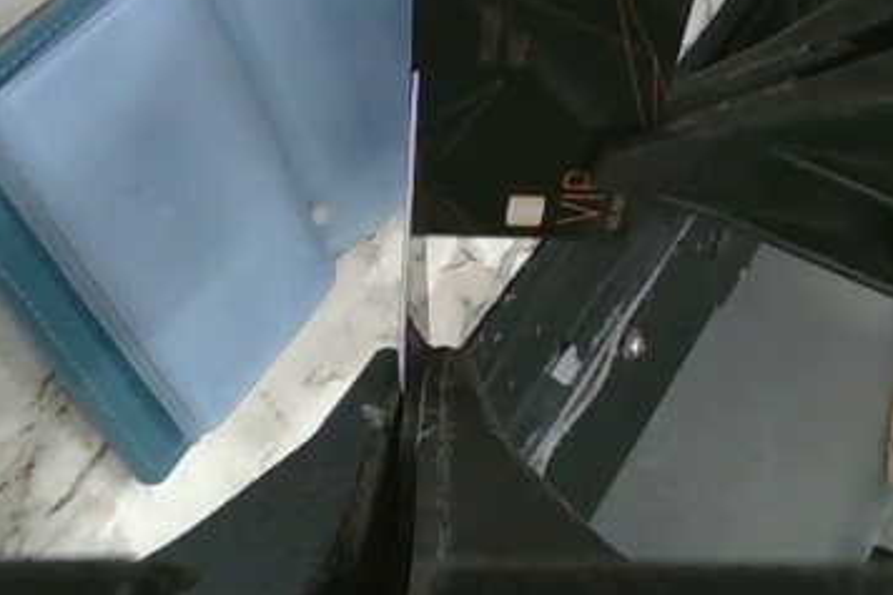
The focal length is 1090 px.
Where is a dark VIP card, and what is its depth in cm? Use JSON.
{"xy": [548, 38], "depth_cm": 22.0}
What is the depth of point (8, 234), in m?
0.21
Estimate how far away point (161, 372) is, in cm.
23.9
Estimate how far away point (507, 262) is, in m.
0.37
